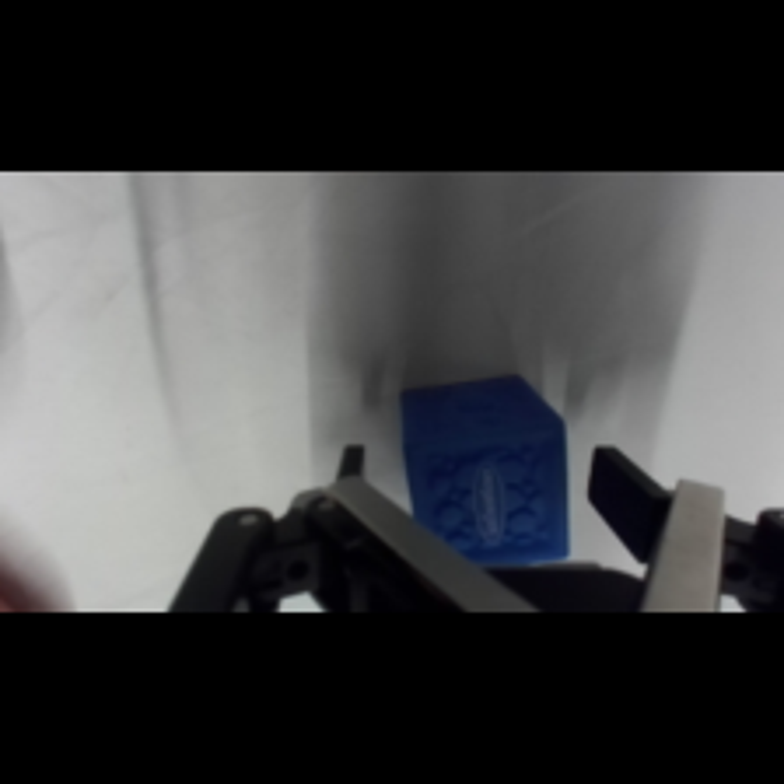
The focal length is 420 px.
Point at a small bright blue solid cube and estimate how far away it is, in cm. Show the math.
Position in the image: (484, 460)
Opposite edges: (408, 475), (566, 470)
Size in pixels = sqrt((566 - 408)^2 + (475 - 470)^2) = 158 px
Real size ≈ 5.1 cm
Distance = focal length * real size / size in pixels = 420 * 5.1 / 158 = 13.6 cm
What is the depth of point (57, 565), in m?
0.214
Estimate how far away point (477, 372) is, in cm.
18.0
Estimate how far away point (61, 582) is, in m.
0.217
